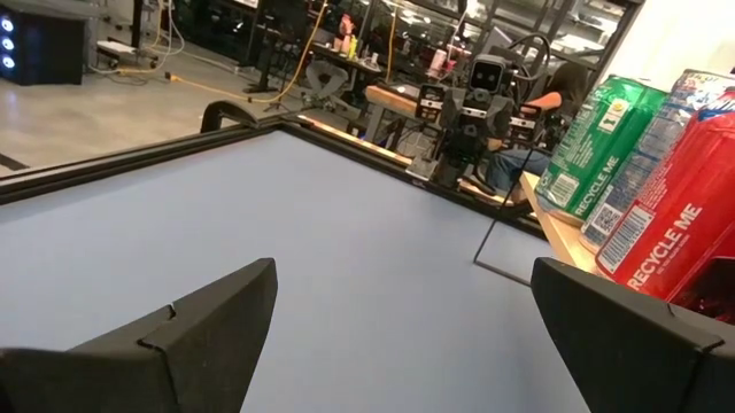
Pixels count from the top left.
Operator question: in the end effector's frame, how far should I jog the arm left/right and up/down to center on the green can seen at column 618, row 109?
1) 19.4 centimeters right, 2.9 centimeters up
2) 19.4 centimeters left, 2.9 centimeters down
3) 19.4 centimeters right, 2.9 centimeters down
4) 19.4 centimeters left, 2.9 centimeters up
1) 19.4 centimeters right, 2.9 centimeters up
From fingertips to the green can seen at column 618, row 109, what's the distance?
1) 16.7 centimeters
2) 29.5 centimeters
2) 29.5 centimeters
